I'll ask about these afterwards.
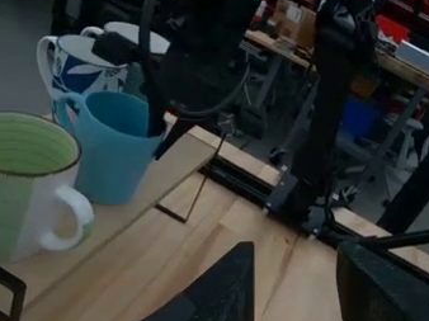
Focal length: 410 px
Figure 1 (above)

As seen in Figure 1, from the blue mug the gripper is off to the right.
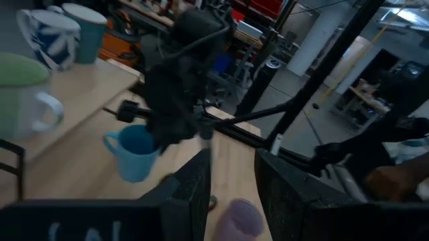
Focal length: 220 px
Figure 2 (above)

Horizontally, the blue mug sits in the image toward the left.
